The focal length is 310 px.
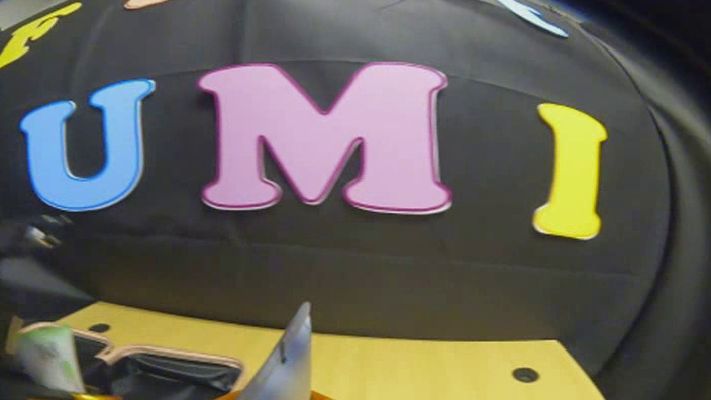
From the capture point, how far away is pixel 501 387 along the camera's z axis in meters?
0.39

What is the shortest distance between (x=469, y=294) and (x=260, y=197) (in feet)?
1.33

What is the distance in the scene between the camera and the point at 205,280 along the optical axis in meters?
0.50

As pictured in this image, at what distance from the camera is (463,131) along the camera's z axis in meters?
0.43

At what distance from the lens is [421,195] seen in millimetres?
454

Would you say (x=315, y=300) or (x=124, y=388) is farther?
(x=315, y=300)

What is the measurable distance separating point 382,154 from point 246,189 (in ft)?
0.69

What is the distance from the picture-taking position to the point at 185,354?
1.098 feet

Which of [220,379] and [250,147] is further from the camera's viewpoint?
[250,147]

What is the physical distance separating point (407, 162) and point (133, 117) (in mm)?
445

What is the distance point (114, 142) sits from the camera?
0.41m

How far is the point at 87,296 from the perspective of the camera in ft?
1.68

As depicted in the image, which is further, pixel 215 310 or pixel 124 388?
pixel 215 310

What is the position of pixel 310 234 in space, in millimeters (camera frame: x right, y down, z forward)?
(-70, 62, 470)

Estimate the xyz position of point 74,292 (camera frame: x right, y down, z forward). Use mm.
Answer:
(-709, 214, 496)

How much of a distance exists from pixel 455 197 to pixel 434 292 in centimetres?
19.3

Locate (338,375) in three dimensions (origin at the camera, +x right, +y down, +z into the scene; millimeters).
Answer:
(-13, 310, 412)

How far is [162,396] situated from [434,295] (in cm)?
48.1

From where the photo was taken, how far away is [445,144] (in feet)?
1.44

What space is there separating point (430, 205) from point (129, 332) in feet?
2.14

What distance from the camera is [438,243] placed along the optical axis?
1.570 feet
